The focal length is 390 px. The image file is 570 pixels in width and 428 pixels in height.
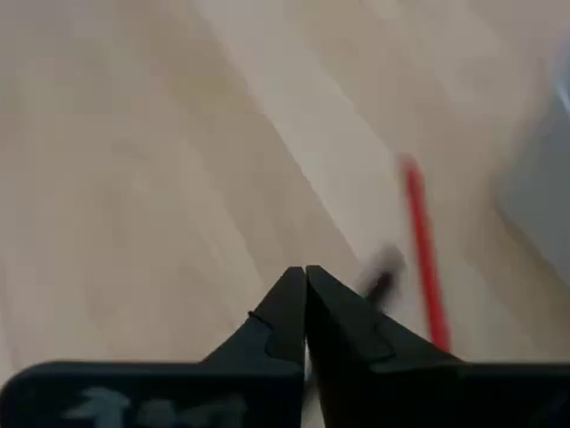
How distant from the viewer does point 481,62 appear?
0.222 m

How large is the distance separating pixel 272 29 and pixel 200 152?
0.095 metres

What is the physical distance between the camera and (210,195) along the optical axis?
0.704ft

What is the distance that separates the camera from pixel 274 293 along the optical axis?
8.5 cm

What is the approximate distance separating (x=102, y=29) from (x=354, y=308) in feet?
0.910

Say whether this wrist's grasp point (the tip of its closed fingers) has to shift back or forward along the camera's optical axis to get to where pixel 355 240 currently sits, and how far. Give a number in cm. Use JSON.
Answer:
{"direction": "forward", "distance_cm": 8.9}

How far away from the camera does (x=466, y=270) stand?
188mm

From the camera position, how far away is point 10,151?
0.240 m

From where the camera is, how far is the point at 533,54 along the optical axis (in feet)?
0.723

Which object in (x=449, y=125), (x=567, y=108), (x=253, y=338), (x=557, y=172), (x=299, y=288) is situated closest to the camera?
(x=253, y=338)

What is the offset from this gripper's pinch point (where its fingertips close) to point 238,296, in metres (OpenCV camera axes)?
(-0.029, 0.023, 0.086)

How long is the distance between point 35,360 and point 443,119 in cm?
25.5

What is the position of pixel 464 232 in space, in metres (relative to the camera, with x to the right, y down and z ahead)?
(0.089, 0.009, 0.194)

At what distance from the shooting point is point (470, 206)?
0.198 metres

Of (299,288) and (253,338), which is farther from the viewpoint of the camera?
(299,288)

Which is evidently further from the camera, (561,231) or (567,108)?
(561,231)

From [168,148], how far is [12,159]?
0.106 metres

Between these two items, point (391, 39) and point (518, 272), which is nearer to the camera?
point (518, 272)

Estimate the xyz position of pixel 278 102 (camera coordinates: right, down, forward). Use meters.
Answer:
(-0.004, -0.066, 0.228)

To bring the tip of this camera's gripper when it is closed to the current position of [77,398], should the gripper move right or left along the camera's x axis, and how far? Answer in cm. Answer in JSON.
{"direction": "left", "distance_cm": 2.4}

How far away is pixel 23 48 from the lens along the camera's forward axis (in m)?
0.267

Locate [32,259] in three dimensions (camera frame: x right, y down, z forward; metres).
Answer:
(-0.146, 0.027, 0.214)

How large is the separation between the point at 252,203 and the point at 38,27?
0.217 meters

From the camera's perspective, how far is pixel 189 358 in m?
0.189

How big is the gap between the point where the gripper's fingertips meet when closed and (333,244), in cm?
9.2

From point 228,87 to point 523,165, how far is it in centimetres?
16.3

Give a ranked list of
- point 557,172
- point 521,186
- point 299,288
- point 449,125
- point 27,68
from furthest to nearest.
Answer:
point 27,68, point 449,125, point 521,186, point 557,172, point 299,288
